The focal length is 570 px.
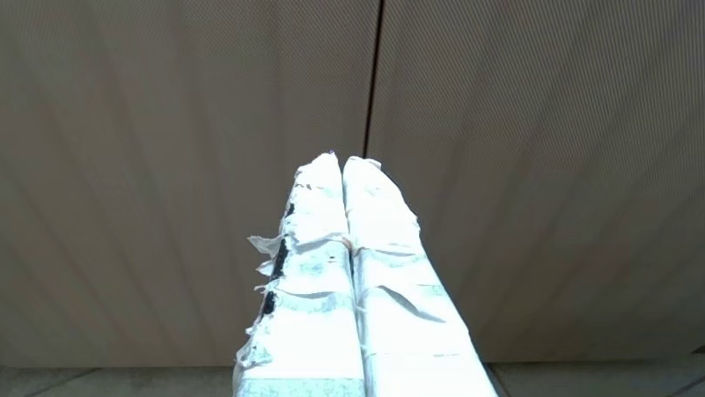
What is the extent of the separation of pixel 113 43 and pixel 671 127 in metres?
0.34

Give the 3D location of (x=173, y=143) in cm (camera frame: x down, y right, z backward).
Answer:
(-3.5, -11.4, -35.4)

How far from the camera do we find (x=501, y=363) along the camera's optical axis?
2.455 feet

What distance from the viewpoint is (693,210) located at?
18.31 inches

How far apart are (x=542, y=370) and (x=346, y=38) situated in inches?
23.18

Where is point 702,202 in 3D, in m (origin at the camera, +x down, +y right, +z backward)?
(0.004, 0.262, -0.457)

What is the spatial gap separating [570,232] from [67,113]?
385 mm

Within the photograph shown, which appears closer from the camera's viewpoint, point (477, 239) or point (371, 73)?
point (371, 73)

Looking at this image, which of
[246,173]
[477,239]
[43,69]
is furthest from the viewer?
[477,239]

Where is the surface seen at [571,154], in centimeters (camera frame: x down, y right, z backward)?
(-2.9, 14.5, -40.1)

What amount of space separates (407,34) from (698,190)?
273 millimetres

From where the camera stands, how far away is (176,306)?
20.99 inches

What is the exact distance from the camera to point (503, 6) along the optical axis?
0.983 feet

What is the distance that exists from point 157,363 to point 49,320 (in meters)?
0.15

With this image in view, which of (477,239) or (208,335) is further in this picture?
(208,335)

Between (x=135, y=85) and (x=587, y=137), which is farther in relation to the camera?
(x=587, y=137)

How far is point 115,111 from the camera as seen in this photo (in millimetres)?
327

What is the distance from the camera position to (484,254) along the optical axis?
0.50m

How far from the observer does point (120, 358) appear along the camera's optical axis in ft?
2.02

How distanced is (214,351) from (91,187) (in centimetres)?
30.5

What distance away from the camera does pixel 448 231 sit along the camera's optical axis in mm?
463

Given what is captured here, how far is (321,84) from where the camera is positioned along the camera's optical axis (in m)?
0.33

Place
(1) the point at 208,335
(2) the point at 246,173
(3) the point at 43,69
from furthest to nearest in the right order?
(1) the point at 208,335
(2) the point at 246,173
(3) the point at 43,69
